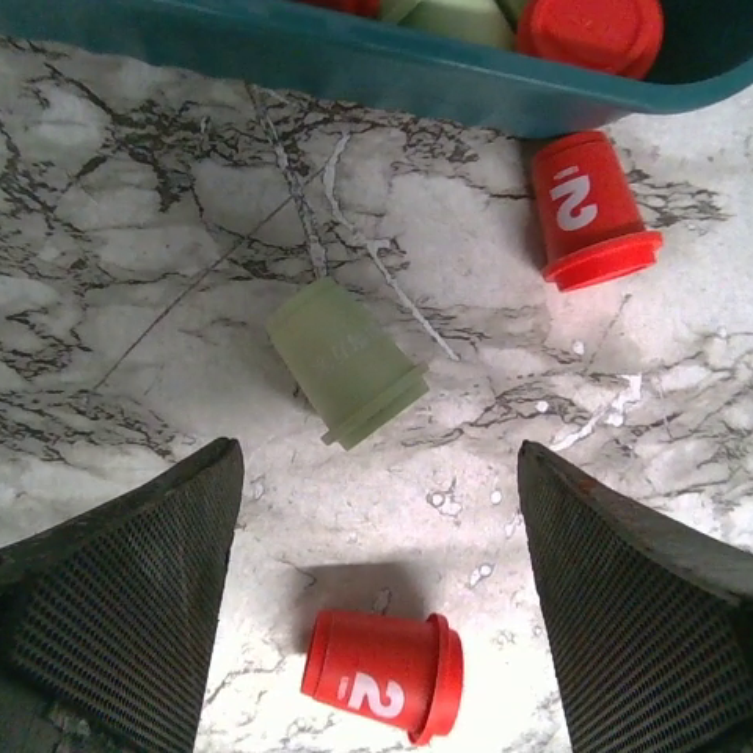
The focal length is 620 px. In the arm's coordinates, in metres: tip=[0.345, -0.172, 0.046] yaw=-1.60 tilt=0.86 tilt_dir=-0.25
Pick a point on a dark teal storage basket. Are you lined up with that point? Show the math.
Dark teal storage basket: pixel (269, 43)
Going straight down, the gripper lands at: (349, 444)
Error right in the picture: about -0.022 m
Error up in the picture: about 0.091 m
Picture right, in the arm's axes = (cos(yaw), sin(yaw)) = (cos(-1.60), sin(-1.60)) = (-0.029, -1.000)
Picture up, in the arm's axes = (-sin(yaw), cos(yaw)) = (1.000, -0.029)
Move = error right * picture right + error up * picture up = -0.022 * (-0.029, -1.000) + 0.091 * (1.000, -0.029) = (0.092, 0.019) m
Goal = tip + move = (0.345, -0.172) + (0.092, 0.019) = (0.437, -0.153) m
Length of the move = sqrt(0.092^2 + 0.019^2) = 0.094 m
Lined up (within 0.02 m)? 0.094 >= 0.02, so no
